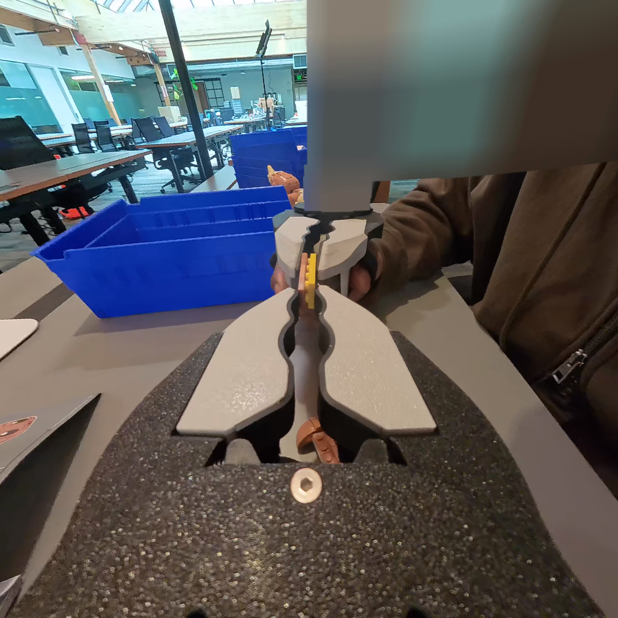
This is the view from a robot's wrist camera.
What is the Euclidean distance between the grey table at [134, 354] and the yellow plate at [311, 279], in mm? approximately 263mm
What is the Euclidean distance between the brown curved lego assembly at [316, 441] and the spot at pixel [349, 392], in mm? approximately 139mm
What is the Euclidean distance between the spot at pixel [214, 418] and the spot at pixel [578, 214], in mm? approximately 281mm
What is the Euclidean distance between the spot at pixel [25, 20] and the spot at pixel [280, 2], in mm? approximately 4640mm
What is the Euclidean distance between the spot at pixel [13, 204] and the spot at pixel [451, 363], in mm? approximately 2322mm
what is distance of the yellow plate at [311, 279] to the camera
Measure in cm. approximately 13.5cm
